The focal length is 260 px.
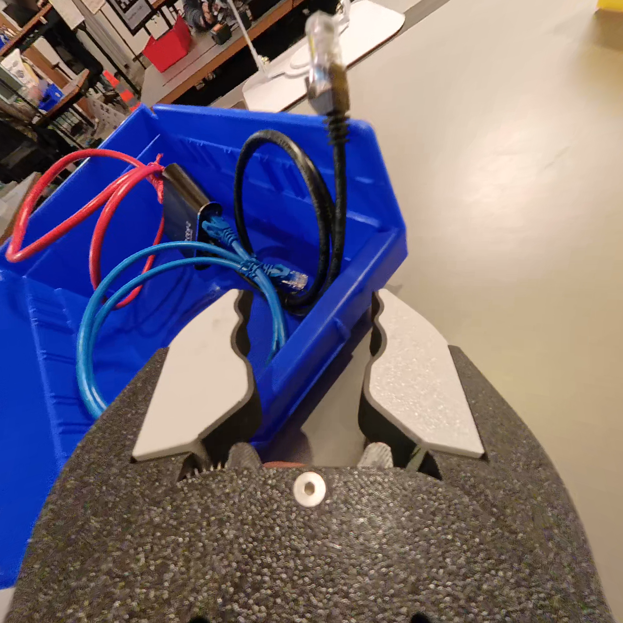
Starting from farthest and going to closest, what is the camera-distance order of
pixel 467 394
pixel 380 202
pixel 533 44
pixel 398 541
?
pixel 533 44
pixel 380 202
pixel 467 394
pixel 398 541

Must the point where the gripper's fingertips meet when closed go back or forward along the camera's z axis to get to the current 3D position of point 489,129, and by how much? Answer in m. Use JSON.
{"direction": "forward", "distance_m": 0.065}

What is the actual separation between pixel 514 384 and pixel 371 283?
9.0 cm

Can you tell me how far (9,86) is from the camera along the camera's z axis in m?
2.353

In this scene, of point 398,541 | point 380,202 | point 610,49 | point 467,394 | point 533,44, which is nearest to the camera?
point 398,541

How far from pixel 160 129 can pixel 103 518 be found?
0.326m

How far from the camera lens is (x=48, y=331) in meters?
0.205

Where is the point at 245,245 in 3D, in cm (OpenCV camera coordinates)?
(-4.9, -4.9, 19.5)

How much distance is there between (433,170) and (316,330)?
0.180 metres

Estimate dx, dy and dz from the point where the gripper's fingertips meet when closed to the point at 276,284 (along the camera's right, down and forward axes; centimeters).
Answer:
(-2.6, -1.0, 5.2)

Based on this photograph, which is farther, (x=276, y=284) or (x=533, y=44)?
(x=533, y=44)

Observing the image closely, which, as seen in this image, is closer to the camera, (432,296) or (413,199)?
(432,296)

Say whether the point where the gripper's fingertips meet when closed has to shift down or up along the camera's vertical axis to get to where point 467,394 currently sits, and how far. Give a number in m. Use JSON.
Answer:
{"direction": "down", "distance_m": 0.033}

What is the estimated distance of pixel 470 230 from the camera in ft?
0.588

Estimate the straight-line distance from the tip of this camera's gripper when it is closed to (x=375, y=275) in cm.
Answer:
3.6

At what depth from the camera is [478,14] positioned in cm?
27.8

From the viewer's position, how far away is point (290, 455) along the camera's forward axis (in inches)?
6.44

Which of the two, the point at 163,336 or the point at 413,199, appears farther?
the point at 163,336

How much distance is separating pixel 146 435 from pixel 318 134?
14.2cm

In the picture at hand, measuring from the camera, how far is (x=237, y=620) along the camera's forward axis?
1.42 inches

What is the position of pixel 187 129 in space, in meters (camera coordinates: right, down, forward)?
(-0.107, -0.157, 0.226)

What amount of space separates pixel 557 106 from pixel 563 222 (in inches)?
4.23

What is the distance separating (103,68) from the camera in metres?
4.198

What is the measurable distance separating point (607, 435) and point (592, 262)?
0.090 m

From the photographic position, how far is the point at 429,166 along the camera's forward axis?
0.218 metres

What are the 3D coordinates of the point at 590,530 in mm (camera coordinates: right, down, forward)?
(112, 88, 105)

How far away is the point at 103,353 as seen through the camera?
0.225 m
